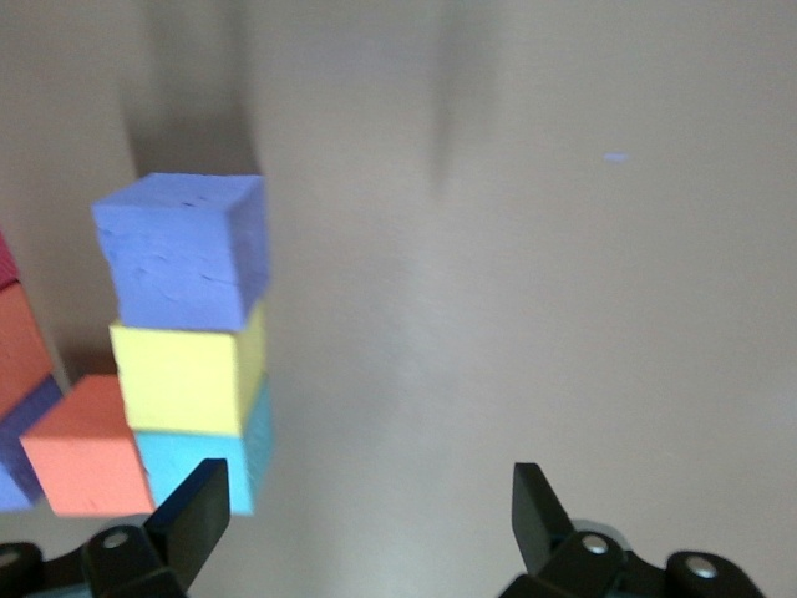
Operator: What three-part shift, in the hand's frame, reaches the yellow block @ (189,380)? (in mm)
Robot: left: 97, up: 17 and forward: 80
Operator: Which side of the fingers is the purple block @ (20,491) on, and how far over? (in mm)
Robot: left: 212
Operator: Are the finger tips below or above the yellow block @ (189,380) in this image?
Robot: below
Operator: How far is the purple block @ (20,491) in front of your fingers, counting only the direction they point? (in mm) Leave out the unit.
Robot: 110
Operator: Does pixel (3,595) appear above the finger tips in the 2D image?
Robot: no
